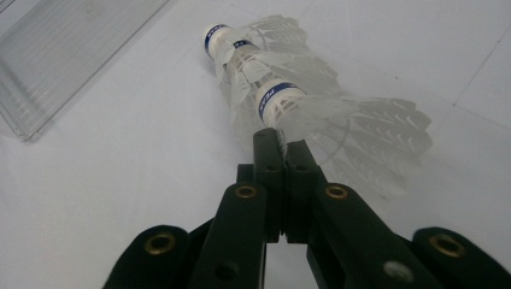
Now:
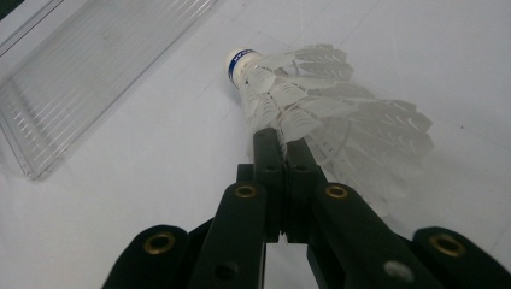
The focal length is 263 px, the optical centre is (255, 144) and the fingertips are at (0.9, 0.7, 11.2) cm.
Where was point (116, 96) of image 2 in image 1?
[101, 65]
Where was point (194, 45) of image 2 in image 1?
[173, 17]
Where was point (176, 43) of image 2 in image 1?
[156, 16]
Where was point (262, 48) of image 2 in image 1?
[233, 21]
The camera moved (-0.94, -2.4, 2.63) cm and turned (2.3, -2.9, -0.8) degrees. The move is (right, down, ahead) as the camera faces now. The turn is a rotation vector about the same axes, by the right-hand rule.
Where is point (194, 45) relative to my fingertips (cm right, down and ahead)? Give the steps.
In image 1: (173, 17)
Lens distortion: small
Without the rotation = (173, 17) rotated by (-2.3, 2.9, 0.8) degrees = (190, 30)
Parallax in y = 30 − 45 = -15 px
Pixels from centre = 30 − 144 = -114 px
Depth = (focal length × move down − pixels from centre × move ahead) ÷ parallax = (263 × (-2.4) − (-114) × 2.63) ÷ (-15) = (-631.2 − (-299.82)) ÷ (-15) = -331.38 ÷ (-15) = 22.1 cm
Right of the camera = (x − centre x) × depth ÷ focal length = (194 − 255) × 22.1 ÷ 263 = -5.1 cm
Down from the camera = (y − centre y) × depth ÷ focal length = (45 − 144) × 22.1 ÷ 263 = -8.3 cm
Offset = (right, down, depth) − fingertips = (-5.1, -8.3, 22.1) − (0.9, 0.7, 11.2) = (-6.0, -9.0, 10.9) cm
Between the fingers? no
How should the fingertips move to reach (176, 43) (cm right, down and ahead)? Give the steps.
In image 1: (156, 16)
Lens distortion: small, but the parallax is too slight for a reliable depth
Estimated depth ≈ 22.1 cm
Right of the camera = (x − centre x) × depth ÷ focal length = (176 − 255) × 22.1 ÷ 263 = -6.6 cm
Down from the camera = (y − centre y) × depth ÷ focal length = (43 − 144) × 22.1 ÷ 263 = -8.5 cm
Offset = (right, down, depth) − fingertips = (-6.6, -8.5, 22.1) − (0.9, 0.7, 11.2) = (-7.5, -9.2, 10.9) cm
Between the fingers? no
